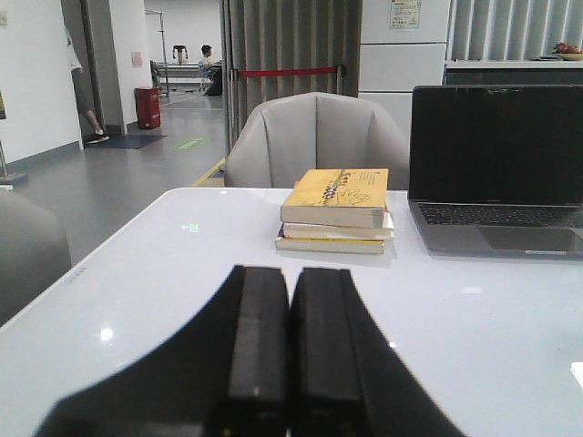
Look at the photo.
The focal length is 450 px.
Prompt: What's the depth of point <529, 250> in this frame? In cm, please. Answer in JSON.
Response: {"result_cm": 60.6}

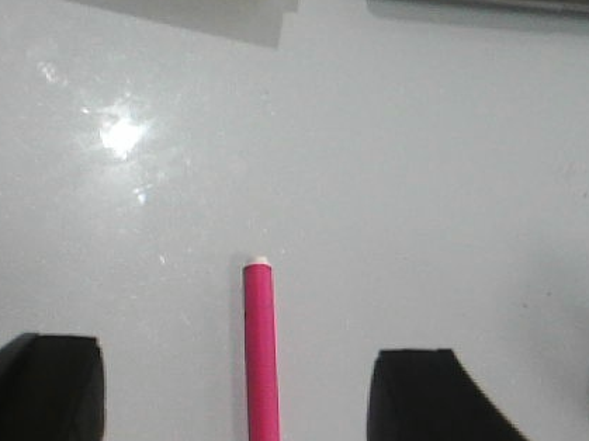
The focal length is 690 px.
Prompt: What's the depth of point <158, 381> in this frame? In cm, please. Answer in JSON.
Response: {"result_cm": 33.9}

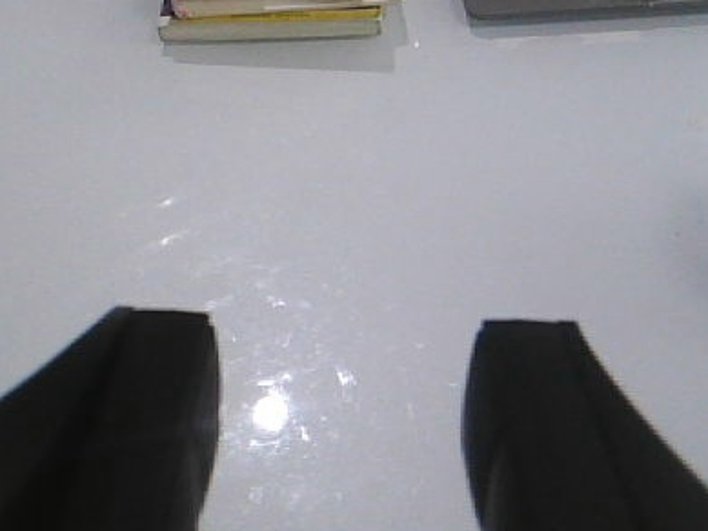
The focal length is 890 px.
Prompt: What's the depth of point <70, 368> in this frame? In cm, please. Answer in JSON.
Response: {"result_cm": 10.0}

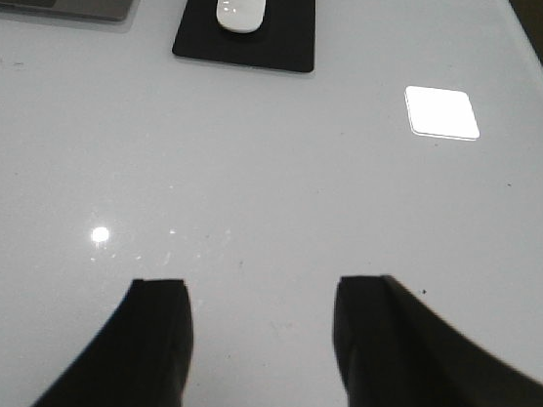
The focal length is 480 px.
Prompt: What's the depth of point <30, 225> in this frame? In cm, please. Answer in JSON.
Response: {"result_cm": 38.8}

